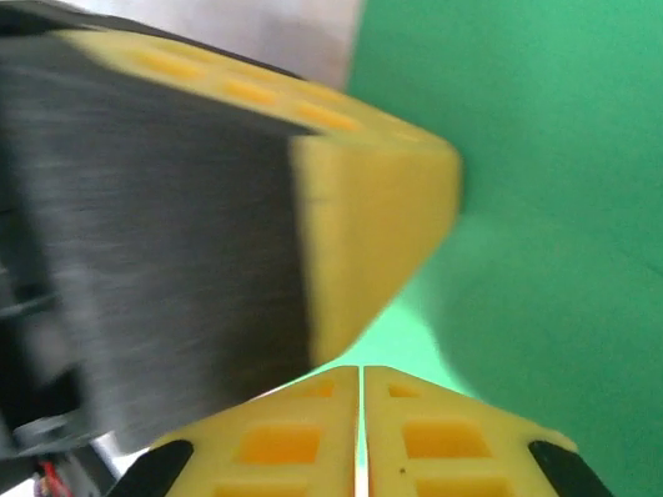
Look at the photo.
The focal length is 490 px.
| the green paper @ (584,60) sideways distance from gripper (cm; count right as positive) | 3.3 |
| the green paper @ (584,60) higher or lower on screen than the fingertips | higher |
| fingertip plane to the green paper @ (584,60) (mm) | 7 |
